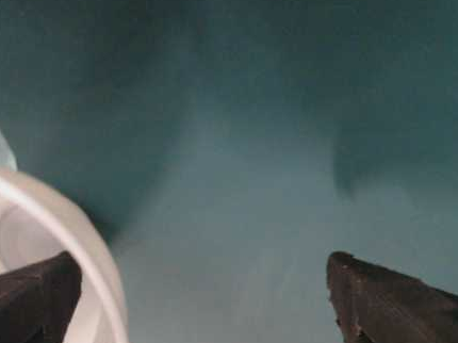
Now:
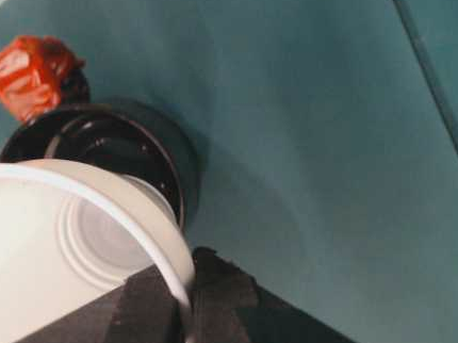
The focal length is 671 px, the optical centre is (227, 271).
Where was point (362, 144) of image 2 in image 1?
out of view
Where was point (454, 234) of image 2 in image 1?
out of view
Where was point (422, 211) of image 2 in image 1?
out of view
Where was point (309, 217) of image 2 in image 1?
out of view
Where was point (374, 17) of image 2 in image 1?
out of view
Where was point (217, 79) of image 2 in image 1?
out of view
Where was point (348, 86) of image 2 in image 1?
out of view
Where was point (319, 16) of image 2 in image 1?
out of view
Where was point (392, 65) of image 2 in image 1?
out of view
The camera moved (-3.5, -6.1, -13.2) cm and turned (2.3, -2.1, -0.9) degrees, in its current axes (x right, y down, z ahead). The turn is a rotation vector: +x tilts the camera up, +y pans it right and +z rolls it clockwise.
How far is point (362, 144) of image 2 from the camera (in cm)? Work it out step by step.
Same point in image 1: out of view, so can't triangulate
Depth by eye ≈ 28.2 cm
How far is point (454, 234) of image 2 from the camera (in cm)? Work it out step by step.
Same point in image 1: out of view, so can't triangulate
Depth by eye ≈ 28.9 cm
